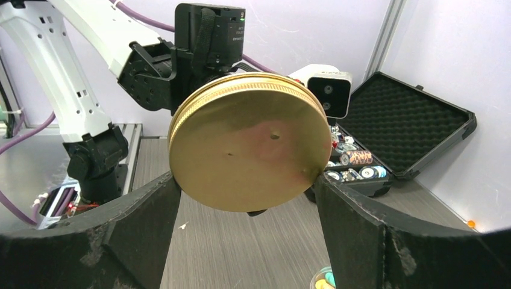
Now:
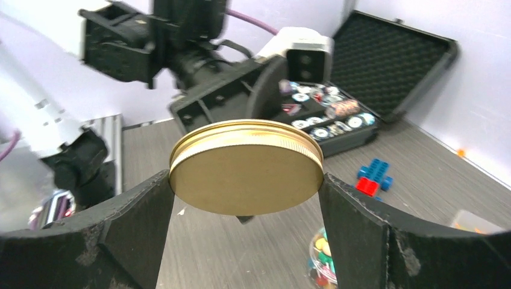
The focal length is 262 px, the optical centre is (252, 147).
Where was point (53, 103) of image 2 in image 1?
[91, 95]
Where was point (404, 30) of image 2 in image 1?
[424, 96]
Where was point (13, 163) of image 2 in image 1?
[31, 148]
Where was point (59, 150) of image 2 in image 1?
[82, 138]
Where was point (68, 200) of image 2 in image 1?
[74, 192]
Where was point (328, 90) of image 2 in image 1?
[344, 138]
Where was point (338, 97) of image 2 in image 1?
[353, 147]
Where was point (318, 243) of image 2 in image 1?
[318, 284]
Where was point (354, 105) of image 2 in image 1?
[368, 156]
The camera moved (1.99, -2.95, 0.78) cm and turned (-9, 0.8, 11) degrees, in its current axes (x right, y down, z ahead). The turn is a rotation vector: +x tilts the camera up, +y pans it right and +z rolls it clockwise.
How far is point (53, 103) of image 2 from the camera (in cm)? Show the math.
In image 1: (91, 95)
Lens distortion: small
Corrected for the turn = (91, 95) rotated by (9, -0.8, -11) degrees = (69, 84)
Shift in y = 84 - 103 = -19 px
Pixels from centre = 84 - 147 = -63 px
Depth = (focal length * move down - pixels from centre * move ahead) / shift = (262 * (-2.95) - (-63) * 0.78) / (-19) = (-772.9 - (-49.14)) / (-19) = -723.76 / (-19) = 38.1 cm
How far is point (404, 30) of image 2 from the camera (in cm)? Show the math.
In image 1: (424, 96)
Lens distortion: small
Corrected for the turn = (424, 96) rotated by (9, -0.8, -11) degrees = (411, 19)
Shift in y = 19 - 30 = -11 px
Pixels from centre = 19 - 147 = -128 px
Depth = (focal length * move down - pixels from centre * move ahead) / shift = (262 * (-2.95) - (-128) * 0.78) / (-11) = (-772.9 - (-99.84)) / (-11) = -673.06 / (-11) = 61.2 cm
